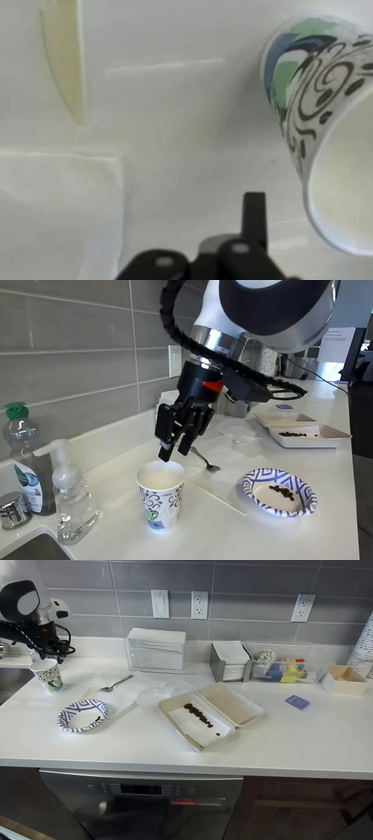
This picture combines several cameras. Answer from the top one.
Between the cup at (x=329, y=81) and the pale knife at (x=64, y=51), the one that lies farther from the camera is the pale knife.
The surface at (x=161, y=216) sits 31.6 centimetres from the camera.
From the lens, the surface at (x=53, y=161) is about 28.4 centimetres away.
The vector from the cup at (x=329, y=81) to the pale knife at (x=64, y=51) has a length of 13.8 centimetres.
The surface at (x=171, y=196) lies at roughly 30.9 centimetres from the camera.
The surface at (x=144, y=234) has a depth from the camera of 32.1 centimetres.
